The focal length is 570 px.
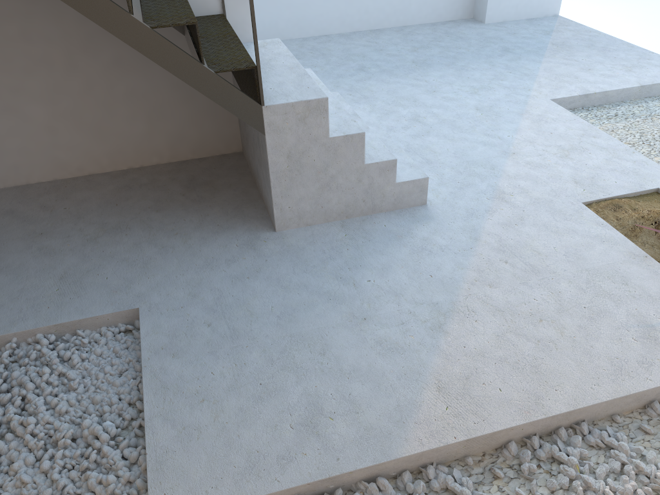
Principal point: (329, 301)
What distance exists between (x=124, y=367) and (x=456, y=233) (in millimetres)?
1878

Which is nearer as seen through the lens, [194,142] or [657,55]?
[194,142]

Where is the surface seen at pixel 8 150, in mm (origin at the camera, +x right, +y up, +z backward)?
(-2073, 973, -3672)

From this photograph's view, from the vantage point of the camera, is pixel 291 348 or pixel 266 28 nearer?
pixel 291 348

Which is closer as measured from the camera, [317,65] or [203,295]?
[203,295]

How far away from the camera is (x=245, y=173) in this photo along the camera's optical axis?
3849mm

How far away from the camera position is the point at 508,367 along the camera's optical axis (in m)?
2.39

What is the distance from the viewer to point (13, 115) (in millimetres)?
3558

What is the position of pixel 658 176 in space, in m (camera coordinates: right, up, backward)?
(2.09, 0.80, -3.63)

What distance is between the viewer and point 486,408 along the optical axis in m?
2.23

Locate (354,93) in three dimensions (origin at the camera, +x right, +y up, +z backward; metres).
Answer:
(0.22, 1.81, -4.95)

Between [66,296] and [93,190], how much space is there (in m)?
1.14

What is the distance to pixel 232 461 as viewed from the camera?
2.08m

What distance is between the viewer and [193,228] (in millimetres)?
3328

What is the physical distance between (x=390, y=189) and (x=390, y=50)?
324 centimetres

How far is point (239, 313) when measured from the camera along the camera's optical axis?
2721 millimetres

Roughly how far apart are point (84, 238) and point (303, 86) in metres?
1.52

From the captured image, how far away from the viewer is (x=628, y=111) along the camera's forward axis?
474 centimetres

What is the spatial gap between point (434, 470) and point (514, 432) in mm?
353

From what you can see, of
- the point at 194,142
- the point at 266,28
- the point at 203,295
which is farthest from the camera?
the point at 266,28

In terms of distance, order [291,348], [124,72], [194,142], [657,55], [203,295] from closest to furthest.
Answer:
[291,348] → [203,295] → [124,72] → [194,142] → [657,55]

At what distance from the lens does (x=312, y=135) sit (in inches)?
117

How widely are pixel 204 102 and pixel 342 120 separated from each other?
46.3 inches
